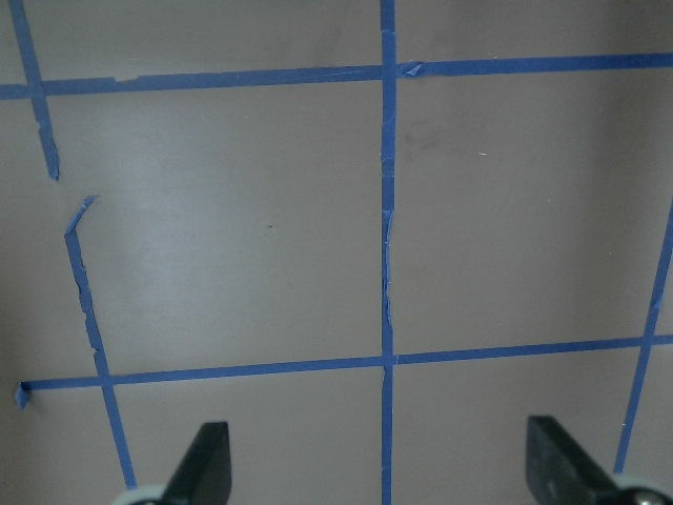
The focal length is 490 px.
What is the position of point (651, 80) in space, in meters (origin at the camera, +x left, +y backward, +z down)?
(-0.231, -0.357, -0.128)

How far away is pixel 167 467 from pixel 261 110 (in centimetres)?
33.6

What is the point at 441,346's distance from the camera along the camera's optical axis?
1.403 ft

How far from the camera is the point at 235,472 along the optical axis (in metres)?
0.462

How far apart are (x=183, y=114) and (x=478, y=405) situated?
0.356 m

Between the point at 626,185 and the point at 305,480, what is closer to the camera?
the point at 626,185

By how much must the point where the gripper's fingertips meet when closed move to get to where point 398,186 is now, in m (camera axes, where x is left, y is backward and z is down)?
(-0.034, -0.213, -0.109)

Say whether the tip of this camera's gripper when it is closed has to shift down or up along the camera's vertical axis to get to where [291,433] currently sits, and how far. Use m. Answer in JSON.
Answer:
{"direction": "down", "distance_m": 0.108}

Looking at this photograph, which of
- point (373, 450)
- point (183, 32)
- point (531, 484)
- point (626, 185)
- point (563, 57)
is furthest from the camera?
point (373, 450)

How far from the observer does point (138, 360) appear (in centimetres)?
41.1

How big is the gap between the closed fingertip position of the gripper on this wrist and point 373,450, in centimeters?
33.1

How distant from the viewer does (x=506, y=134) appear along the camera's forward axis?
0.364m

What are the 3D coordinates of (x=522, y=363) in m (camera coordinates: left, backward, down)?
(-0.166, -0.440, 0.099)

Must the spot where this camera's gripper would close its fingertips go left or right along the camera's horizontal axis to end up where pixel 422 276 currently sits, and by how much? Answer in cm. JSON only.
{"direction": "right", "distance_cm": 5.7}

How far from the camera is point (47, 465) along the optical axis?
1.456 feet

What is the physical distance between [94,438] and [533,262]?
0.414 meters

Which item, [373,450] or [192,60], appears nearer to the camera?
[192,60]

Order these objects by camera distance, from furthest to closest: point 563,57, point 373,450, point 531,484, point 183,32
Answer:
point 373,450, point 563,57, point 183,32, point 531,484

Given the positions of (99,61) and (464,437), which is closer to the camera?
(99,61)

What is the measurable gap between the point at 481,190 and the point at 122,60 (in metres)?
0.274

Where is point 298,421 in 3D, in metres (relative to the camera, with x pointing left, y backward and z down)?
(0.036, -0.446, 0.153)

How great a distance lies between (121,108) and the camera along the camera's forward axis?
339mm

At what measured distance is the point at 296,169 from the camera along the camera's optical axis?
1.191 feet

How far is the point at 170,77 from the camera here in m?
0.334

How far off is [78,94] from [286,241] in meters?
0.177

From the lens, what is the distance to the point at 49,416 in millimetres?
425

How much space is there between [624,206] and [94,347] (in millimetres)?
448
